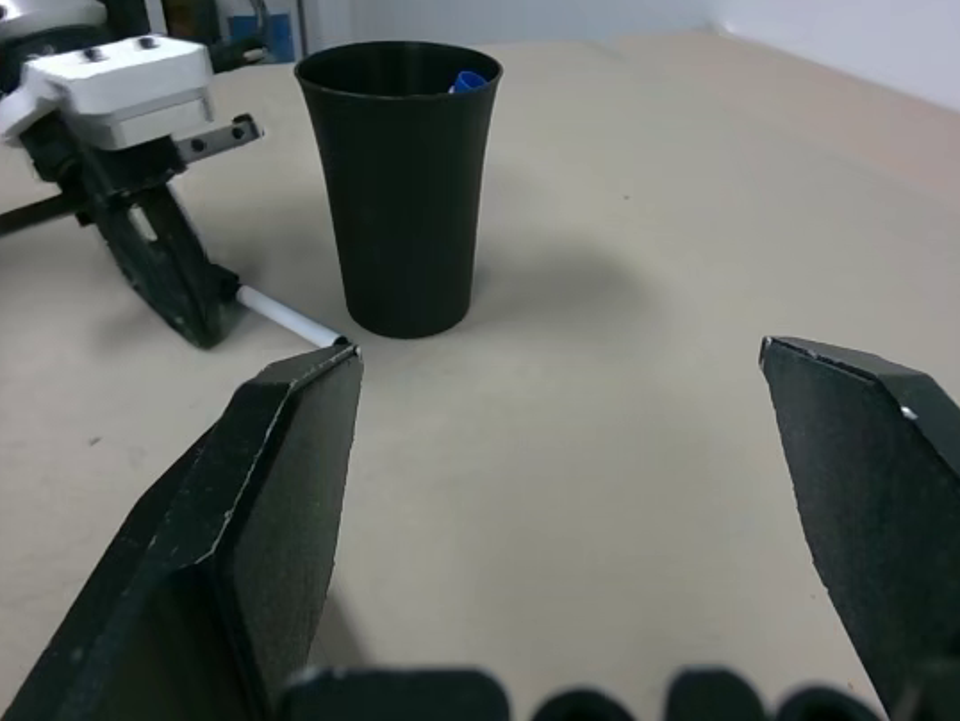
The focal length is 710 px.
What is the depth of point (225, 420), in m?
0.073
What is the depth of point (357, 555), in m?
0.205
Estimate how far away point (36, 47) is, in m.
0.267
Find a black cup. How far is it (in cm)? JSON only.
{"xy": [425, 168], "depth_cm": 25.0}
